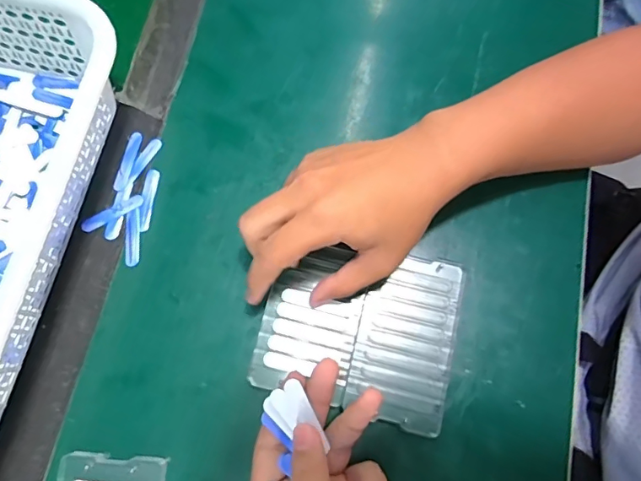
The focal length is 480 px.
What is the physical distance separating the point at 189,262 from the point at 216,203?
5.0cm

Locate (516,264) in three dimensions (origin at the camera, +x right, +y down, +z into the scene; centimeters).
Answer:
(14.8, 1.8, 36.0)

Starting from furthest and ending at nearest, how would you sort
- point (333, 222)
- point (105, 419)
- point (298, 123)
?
1. point (298, 123)
2. point (105, 419)
3. point (333, 222)

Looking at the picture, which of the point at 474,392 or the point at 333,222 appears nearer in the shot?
the point at 333,222

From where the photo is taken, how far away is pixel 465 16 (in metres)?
0.434

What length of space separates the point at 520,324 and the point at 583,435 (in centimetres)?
15.9

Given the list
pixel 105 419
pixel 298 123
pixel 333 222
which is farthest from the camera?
pixel 298 123

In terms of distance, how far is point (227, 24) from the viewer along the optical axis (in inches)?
16.41

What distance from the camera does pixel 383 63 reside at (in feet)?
1.315

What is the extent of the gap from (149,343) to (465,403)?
228 millimetres

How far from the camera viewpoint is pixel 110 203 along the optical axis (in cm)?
37.5

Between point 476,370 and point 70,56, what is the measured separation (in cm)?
39.1

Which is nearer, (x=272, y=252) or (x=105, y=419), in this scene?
(x=272, y=252)

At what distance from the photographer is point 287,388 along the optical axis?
0.914ft

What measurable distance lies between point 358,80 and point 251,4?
121mm

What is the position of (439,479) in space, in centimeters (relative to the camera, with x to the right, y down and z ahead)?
(8.0, 16.0, 32.0)

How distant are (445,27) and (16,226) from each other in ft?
1.279

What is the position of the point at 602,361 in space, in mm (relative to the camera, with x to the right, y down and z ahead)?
(248, 106, 419)

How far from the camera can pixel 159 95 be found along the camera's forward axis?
1.309 ft

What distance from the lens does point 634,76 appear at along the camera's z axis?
0.323m

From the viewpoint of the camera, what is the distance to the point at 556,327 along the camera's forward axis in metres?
0.350

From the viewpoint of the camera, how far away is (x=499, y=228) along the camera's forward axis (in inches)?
14.47

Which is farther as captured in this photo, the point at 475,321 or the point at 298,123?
the point at 298,123
